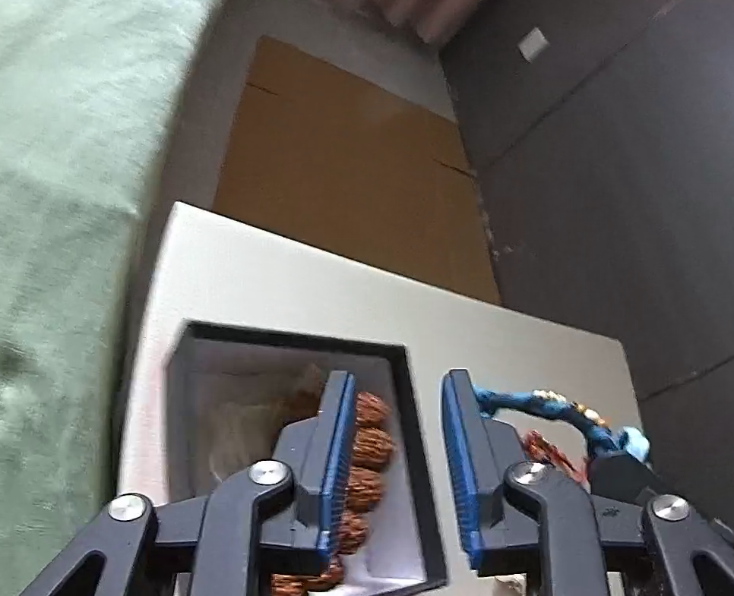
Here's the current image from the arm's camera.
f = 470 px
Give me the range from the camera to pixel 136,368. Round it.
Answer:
~20 centimetres
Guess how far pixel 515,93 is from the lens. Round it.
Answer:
~117 centimetres
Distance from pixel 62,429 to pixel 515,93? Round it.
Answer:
~131 centimetres
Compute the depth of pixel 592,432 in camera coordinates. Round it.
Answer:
~16 centimetres
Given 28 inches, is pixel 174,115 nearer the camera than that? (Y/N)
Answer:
Y
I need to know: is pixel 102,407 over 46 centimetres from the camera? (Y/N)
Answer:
N
